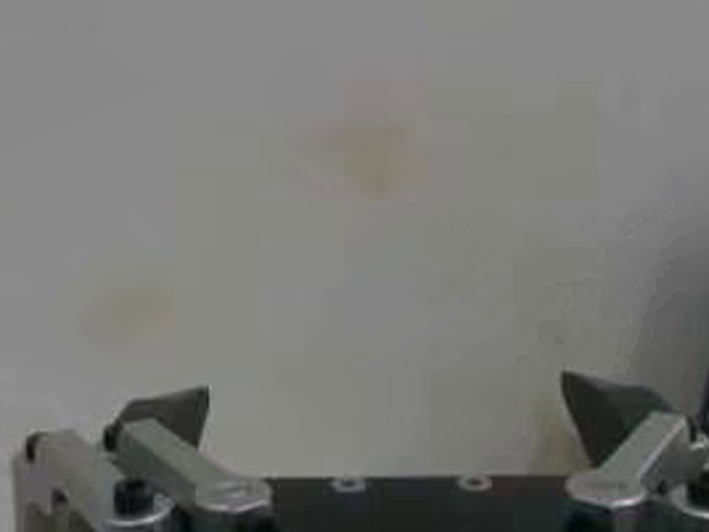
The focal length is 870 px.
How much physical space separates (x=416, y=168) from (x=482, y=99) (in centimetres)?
8.3

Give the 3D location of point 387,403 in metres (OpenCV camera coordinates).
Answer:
(0.028, 0.116, 0.756)

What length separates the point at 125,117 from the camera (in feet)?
2.200

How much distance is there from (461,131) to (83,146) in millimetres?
310

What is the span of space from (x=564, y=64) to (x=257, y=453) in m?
0.424

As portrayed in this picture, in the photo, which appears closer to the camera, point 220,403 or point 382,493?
point 382,493

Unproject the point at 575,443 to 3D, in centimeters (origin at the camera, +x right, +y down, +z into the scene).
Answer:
(20.1, 16.0, 80.8)

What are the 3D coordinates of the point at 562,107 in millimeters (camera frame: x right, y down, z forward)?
(183, -140, 760)

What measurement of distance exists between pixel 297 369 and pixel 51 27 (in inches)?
13.11

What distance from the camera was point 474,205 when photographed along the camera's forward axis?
2.466 feet

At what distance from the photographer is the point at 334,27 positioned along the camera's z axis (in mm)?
701

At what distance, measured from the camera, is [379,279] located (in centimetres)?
73.9

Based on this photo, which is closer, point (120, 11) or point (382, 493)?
point (382, 493)

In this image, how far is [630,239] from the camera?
0.794 m

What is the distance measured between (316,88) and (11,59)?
0.772ft

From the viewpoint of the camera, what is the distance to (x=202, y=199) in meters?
0.694

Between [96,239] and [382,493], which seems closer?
[382,493]

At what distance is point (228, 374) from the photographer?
2.358ft

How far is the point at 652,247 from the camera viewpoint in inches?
31.50

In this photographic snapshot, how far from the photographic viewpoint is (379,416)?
0.756 meters

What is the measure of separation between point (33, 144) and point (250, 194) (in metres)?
0.171
